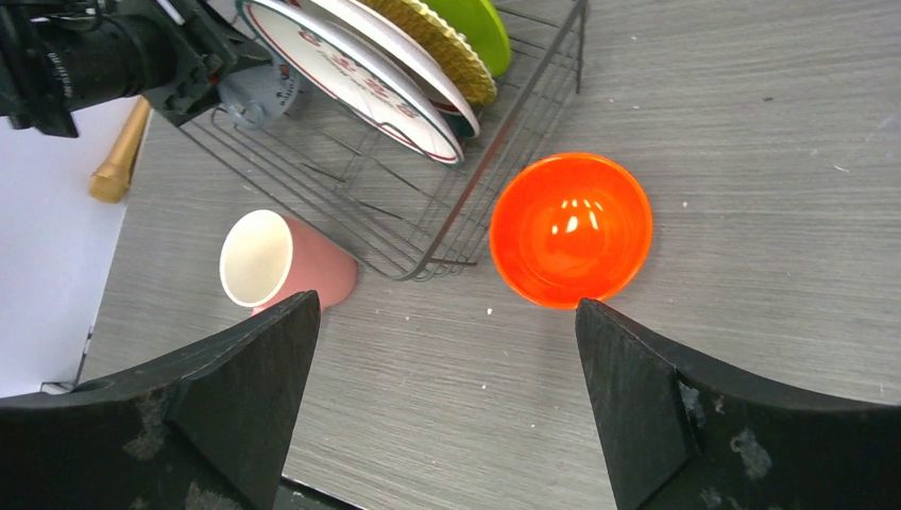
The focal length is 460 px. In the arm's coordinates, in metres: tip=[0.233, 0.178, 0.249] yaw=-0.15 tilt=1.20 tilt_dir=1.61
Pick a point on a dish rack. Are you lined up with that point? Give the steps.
Dish rack: pixel (402, 207)
Going straight down, the gripper lands at: (588, 353)
Offset right in the picture ≈ -0.166 m
Offset up in the picture ≈ 0.145 m
Picture right, in the arm's axes = (cos(yaw), sin(yaw)) = (cos(-0.15), sin(-0.15)) = (0.989, -0.149)
Picture up, in the arm's axes = (-sin(yaw), cos(yaw)) = (0.149, 0.989)
Move = offset right × picture right + offset up × picture up = -0.166 × (0.989, -0.149) + 0.145 × (0.149, 0.989) = (-0.143, 0.168) m
Target = tip + move = (0.233, 0.178) + (-0.143, 0.168) = (0.090, 0.346) m
Distance to move = √((-0.143)² + 0.168²) = 0.221 m
Lined up (within 0.02 m)? 0.221 ≥ 0.02, so no
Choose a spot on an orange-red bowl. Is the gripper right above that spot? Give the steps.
Orange-red bowl: pixel (571, 228)
Going straight down, the gripper lands at: (588, 353)
Offset right in the picture ≈ 0.002 m
Offset up in the picture ≈ 0.088 m
Picture right, in the arm's axes = (cos(yaw), sin(yaw)) = (cos(-0.15), sin(-0.15)) = (0.989, -0.149)
Picture up, in the arm's axes = (-sin(yaw), cos(yaw)) = (0.149, 0.989)
Move = offset right × picture right + offset up × picture up = 0.002 × (0.989, -0.149) + 0.088 × (0.149, 0.989) = (0.015, 0.087) m
Target = tip + move = (0.233, 0.178) + (0.015, 0.087) = (0.248, 0.265) m
Distance to move = √(0.015² + 0.087²) = 0.088 m
Lined up (within 0.02 m)? 0.088 ≥ 0.02, so no
